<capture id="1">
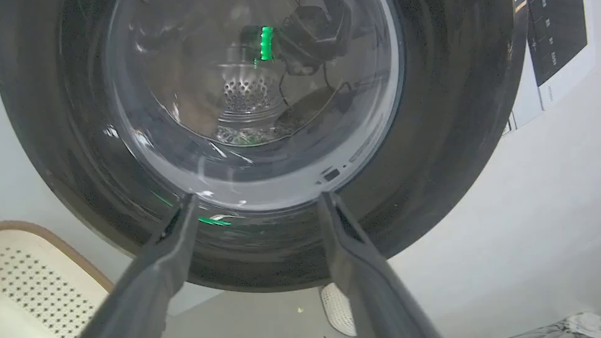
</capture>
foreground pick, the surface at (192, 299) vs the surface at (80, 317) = The surface at (80, 317)
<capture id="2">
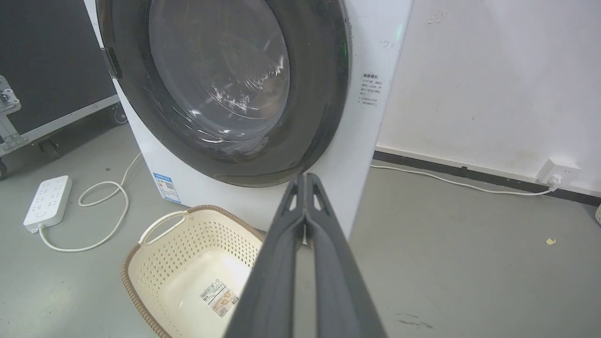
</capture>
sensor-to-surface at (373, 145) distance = 398 millimetres
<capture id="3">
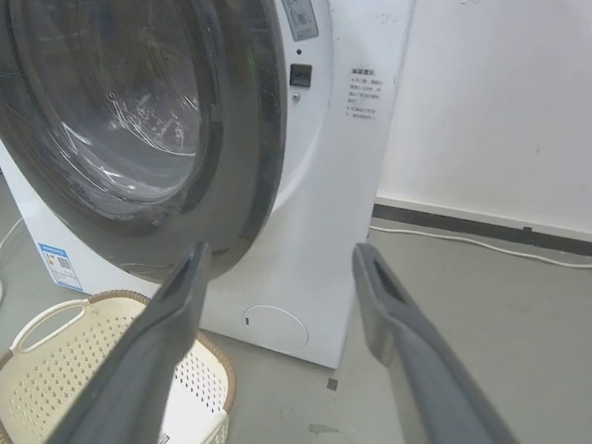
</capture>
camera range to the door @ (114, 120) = 491 millimetres
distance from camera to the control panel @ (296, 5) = 336 millimetres
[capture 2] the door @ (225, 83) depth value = 476 millimetres
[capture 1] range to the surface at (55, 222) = 412 millimetres
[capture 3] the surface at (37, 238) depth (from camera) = 638 millimetres
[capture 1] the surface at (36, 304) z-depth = 386 millimetres
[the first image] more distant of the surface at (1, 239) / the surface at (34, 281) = The surface at (34, 281)
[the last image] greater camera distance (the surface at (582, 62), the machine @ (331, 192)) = The surface at (582, 62)
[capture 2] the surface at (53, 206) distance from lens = 722 millimetres
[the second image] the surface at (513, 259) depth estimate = 645 millimetres
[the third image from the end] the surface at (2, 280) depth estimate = 357 millimetres
